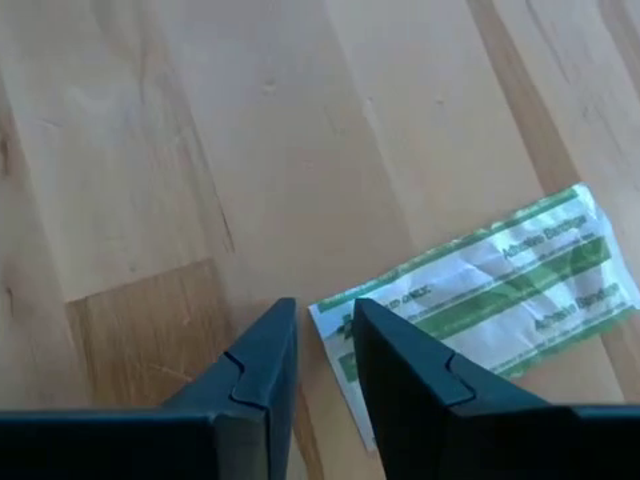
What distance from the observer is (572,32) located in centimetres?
14.0

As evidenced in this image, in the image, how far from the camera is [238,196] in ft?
0.367

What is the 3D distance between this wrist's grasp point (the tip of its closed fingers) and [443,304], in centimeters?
3.2

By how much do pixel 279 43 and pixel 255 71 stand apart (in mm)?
11

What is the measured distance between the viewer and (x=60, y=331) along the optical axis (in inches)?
3.89

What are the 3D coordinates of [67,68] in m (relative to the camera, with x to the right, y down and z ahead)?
(-0.066, -0.045, 0.108)

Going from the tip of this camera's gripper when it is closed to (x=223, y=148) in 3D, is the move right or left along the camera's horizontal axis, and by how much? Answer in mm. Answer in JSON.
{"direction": "left", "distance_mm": 28}

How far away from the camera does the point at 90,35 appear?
0.110 m

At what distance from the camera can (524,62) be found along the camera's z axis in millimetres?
135

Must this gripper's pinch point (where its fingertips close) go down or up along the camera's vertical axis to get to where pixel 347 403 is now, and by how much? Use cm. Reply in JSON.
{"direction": "down", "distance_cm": 2.2}

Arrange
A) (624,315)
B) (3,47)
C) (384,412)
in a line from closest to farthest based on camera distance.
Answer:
(384,412) → (3,47) → (624,315)

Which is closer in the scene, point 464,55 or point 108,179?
point 108,179

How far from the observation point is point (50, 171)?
103mm

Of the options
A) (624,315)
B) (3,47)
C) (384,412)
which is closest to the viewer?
(384,412)

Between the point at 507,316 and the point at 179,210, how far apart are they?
0.304 feet

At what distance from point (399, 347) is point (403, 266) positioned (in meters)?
0.043

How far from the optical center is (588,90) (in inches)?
5.44

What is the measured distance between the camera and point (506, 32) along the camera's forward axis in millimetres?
135

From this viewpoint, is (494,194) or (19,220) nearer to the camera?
(19,220)

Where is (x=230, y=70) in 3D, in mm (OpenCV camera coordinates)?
(-25, -46, 116)

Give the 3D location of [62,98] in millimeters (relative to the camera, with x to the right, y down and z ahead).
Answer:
(-66, -37, 106)

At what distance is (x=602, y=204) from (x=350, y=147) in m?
0.078

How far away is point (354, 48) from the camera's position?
0.125 meters

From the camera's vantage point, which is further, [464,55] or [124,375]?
[464,55]

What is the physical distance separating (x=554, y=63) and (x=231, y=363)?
13.2 cm

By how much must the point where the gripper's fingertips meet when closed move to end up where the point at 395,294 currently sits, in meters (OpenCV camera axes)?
(0.017, -0.005, 0.007)

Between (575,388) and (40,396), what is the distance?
13.8 centimetres
